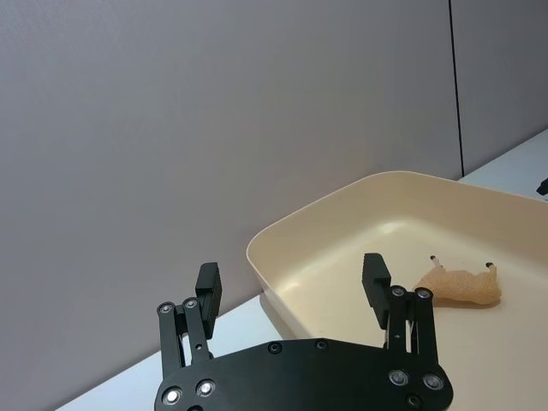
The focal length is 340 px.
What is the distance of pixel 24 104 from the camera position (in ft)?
0.88

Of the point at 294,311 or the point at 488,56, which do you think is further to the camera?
the point at 488,56

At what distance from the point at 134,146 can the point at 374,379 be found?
0.28m

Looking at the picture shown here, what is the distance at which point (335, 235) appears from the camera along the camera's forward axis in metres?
0.44

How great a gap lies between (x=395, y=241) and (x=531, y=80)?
0.40 metres

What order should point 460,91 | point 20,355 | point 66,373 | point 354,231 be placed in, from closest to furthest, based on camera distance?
1. point 20,355
2. point 66,373
3. point 354,231
4. point 460,91

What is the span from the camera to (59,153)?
289 mm

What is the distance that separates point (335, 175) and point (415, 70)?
0.596 ft

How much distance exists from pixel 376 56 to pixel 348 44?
45 millimetres

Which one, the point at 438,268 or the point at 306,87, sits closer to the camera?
the point at 438,268

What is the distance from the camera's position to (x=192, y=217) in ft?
1.18

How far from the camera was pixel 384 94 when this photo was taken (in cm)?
43.7

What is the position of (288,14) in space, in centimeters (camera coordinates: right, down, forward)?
(1.4, -19.5, 35.2)

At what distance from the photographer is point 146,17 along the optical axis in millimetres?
294

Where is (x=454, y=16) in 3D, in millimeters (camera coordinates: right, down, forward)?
(245, -251, 457)

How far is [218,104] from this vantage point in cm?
34.2

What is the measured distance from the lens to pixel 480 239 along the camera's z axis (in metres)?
0.37

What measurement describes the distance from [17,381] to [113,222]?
17.4 cm

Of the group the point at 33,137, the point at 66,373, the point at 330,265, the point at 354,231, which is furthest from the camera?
the point at 354,231

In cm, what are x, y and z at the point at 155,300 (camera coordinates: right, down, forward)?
(-12.9, 10.9, 36.3)

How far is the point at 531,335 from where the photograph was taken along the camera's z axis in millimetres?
277

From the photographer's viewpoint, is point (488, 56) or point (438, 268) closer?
point (438, 268)

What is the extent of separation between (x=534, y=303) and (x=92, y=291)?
415 mm
